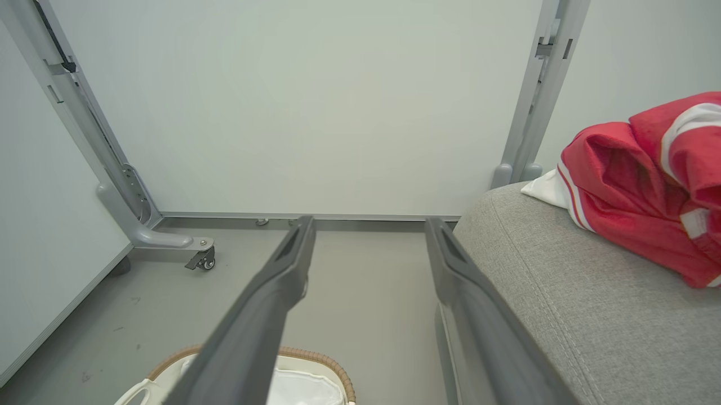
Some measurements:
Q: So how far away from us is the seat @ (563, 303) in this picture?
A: The depth of the seat @ (563, 303) is 23.8 cm.
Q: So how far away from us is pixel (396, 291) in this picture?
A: The depth of pixel (396, 291) is 64.4 cm.
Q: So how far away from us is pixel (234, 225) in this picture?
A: The depth of pixel (234, 225) is 87.2 cm.
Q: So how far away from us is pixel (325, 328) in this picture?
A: The depth of pixel (325, 328) is 57.5 cm.
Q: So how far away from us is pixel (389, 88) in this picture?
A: The depth of pixel (389, 88) is 57.3 cm.
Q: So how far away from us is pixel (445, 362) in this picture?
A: The depth of pixel (445, 362) is 50.7 cm.
